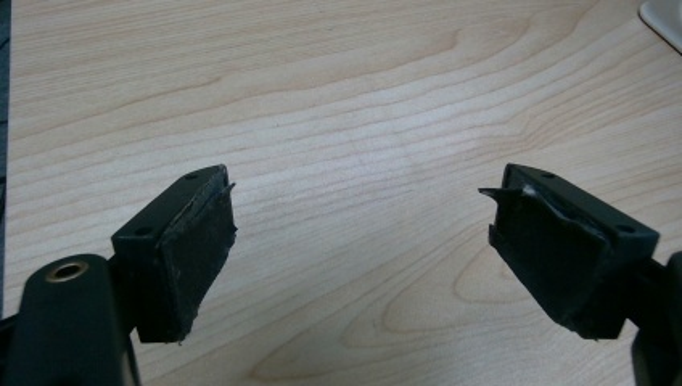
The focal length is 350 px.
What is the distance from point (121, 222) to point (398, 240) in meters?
0.109

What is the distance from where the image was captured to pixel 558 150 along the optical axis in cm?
16.9

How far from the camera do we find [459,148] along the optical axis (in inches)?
6.46

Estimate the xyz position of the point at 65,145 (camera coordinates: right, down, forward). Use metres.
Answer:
(-0.117, -0.020, 0.147)

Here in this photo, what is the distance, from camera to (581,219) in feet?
0.243

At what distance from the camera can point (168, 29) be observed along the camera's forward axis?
7.23 inches

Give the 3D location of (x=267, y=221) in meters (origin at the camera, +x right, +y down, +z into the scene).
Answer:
(-0.029, 0.012, 0.139)

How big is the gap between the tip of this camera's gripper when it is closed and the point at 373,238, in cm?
3.0

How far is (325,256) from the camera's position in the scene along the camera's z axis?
13.5 centimetres

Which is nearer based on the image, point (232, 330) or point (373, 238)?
point (232, 330)

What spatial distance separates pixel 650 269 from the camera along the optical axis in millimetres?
68

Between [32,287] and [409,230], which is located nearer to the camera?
[32,287]

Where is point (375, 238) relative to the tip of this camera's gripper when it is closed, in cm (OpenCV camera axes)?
(0.4, 1.2, 2.7)

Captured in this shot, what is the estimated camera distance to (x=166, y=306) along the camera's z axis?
0.235ft

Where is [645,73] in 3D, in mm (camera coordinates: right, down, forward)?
(178, -69, 201)

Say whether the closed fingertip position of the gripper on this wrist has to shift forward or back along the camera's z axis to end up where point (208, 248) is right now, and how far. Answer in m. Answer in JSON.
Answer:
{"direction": "back", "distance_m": 0.024}

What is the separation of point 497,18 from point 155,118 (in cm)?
20.3

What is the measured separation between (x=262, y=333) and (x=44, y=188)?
10.6cm

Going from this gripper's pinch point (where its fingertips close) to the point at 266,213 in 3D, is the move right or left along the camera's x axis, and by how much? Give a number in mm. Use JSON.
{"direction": "left", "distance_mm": 40}

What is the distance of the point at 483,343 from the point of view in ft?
0.406

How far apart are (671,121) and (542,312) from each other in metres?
0.141

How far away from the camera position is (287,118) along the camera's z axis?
164 mm

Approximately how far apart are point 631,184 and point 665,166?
0.082ft

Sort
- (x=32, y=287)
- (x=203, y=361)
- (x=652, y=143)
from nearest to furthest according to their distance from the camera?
1. (x=32, y=287)
2. (x=203, y=361)
3. (x=652, y=143)

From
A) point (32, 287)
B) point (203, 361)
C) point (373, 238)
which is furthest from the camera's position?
point (373, 238)

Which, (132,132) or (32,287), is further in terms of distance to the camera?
(132,132)
